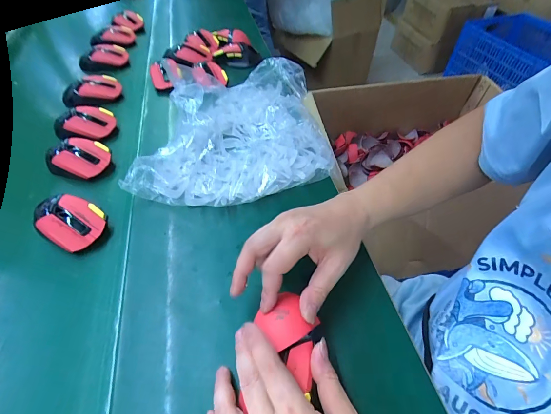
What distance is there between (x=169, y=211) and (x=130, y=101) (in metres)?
0.384

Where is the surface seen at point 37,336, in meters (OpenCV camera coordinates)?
(-0.259, 0.141, 0.315)

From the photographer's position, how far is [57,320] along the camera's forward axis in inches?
12.83

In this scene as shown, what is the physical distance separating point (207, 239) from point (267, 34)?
154.8cm

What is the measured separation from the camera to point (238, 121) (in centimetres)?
53.5

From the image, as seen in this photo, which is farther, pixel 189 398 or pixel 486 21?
pixel 486 21

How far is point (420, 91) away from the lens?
0.789 m

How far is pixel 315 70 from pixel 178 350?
1756 millimetres

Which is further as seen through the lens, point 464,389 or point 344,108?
point 344,108

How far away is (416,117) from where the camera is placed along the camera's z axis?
2.782ft

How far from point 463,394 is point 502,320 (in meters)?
0.081

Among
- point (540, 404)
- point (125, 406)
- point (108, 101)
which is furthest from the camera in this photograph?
point (108, 101)

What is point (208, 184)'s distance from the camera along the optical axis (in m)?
0.428

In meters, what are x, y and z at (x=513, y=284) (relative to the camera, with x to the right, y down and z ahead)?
(0.222, 0.072, 0.270)

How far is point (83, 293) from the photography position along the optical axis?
346mm

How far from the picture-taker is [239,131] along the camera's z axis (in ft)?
1.705

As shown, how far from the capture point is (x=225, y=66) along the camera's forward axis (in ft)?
2.387

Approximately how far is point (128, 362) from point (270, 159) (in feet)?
1.024

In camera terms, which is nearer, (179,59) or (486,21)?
(179,59)

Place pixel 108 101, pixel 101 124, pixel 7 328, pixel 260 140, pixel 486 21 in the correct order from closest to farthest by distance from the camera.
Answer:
pixel 7 328 → pixel 260 140 → pixel 101 124 → pixel 108 101 → pixel 486 21

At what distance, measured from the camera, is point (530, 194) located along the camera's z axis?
0.270 m

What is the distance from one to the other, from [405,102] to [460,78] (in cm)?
14.0

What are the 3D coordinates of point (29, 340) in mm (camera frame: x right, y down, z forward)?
(-265, 144, 313)
